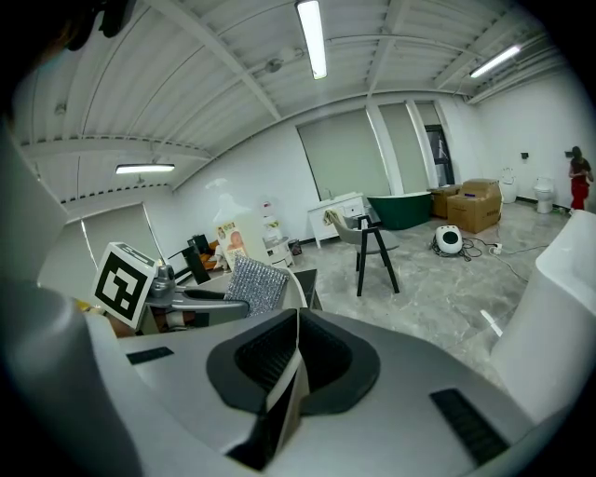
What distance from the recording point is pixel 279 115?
2.164m

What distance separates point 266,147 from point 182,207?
2979mm

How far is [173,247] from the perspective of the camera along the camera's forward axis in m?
3.133

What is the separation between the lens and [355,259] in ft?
5.864

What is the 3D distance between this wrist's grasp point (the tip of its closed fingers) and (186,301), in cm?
13.0

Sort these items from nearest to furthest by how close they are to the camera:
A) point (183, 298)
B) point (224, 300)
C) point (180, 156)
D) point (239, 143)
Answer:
point (183, 298)
point (224, 300)
point (180, 156)
point (239, 143)

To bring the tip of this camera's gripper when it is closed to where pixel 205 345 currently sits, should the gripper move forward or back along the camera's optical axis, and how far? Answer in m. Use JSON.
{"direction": "back", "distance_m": 0.058}

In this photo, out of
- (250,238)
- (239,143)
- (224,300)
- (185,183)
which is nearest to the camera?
(224,300)

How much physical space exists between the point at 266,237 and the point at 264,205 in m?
0.710

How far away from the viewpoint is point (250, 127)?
2.409 meters

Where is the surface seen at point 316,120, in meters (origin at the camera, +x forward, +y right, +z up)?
(2.405, 0.344, 2.462)

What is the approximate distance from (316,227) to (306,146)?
1725 millimetres

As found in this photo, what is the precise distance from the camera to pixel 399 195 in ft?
8.165

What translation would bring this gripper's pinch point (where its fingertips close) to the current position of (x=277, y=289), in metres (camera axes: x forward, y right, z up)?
(0.103, -0.028, -0.024)

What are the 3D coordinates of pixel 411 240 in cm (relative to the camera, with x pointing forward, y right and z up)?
(169.1, 157.9, -2.2)

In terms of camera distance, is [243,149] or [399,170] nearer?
[399,170]

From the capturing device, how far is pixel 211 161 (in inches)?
113.89

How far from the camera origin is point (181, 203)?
11.003 feet

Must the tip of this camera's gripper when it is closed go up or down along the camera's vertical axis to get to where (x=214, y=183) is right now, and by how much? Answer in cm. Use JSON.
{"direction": "up", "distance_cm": 18.9}

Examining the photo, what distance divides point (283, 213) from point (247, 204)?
2.902ft

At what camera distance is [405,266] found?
1265 mm

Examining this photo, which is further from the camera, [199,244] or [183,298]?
[199,244]

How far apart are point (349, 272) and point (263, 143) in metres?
2.983

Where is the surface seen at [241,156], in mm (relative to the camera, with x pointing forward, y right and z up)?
(2772, -1299, 1849)

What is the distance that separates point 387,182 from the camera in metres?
2.571

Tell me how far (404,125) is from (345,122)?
1.295 meters

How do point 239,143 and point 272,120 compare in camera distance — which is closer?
point 272,120
